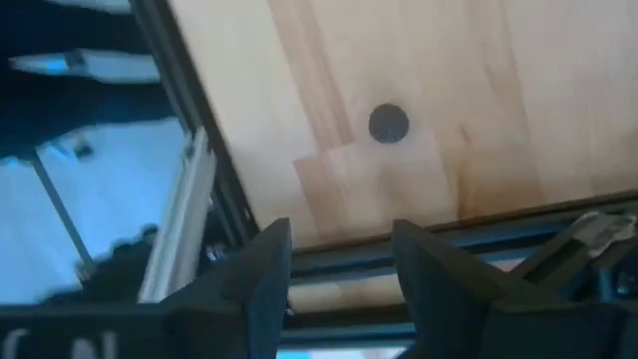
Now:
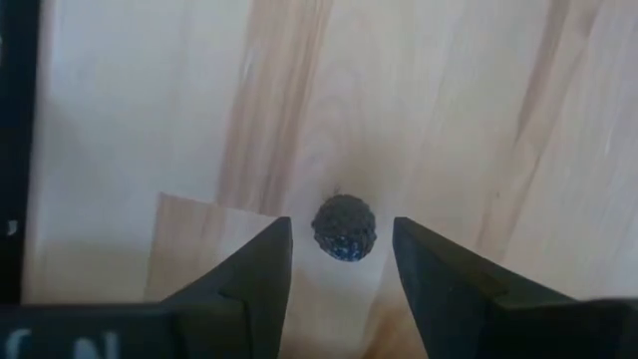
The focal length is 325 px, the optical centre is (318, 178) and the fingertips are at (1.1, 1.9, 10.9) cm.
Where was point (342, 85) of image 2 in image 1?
[342, 48]
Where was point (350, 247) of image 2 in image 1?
[395, 134]
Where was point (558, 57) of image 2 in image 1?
out of view
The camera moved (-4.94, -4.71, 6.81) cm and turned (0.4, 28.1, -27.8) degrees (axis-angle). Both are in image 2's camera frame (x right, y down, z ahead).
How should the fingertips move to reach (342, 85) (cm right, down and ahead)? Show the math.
Match in image 1: (342, 48)
Lens distortion: small
With the camera's turn undone = (342, 48) rotated by (-0.4, -28.1, 27.8) degrees = (244, 34)
Shift in x = 244 - 342 = -98 px
Pixels from centre = 244 - 318 = -74 px
Depth = (focal length · move right - pixels from centre · move ahead) / shift = (325 · (-4.94) - (-74) · 6.81) / (-98) = (-1605.5 - (-503.94)) / (-98) = -1101.56 / (-98) = 11.2 cm
Right of the camera = (x - centre x) · depth / focal length = (342 - 318) · 11.2 / 325 = 0.8 cm
Down from the camera = (y - centre y) · depth / focal length = (85 - 178) · 11.2 / 325 = -3.2 cm
Offset = (right, down, depth) - fingertips = (0.8, -3.2, 11.2) - (1.1, 1.9, 10.9) = (-0.3, -5.1, 0.3) cm
Would the fingertips close on that exact spot? no
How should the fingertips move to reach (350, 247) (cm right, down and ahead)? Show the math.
Match in image 1: (395, 134)
Lens distortion: small
With the camera's turn undone = (395, 134) rotated by (-0.4, -28.1, 27.8) degrees = (250, 139)
Shift in y = 139 - 247 = -108 px
Pixels from centre = 139 - 178 = -39 px
Depth = (focal length · move down - pixels from centre · move ahead) / shift = (325 · (-4.71) - (-39) · 6.81) / (-108) = (-1530.75 - (-265.59)) / (-108) = -1265.16 / (-108) = 11.7 cm
Right of the camera = (x - centre x) · depth / focal length = (350 - 318) · 11.7 / 325 = 1.2 cm
Down from the camera = (y - centre y) · depth / focal length = (247 - 178) · 11.7 / 325 = 2.5 cm
Offset = (right, down, depth) - fingertips = (1.2, 2.5, 11.7) - (1.1, 1.9, 10.9) = (0.1, 0.6, 0.8) cm
Would the fingertips close on that exact spot? maybe
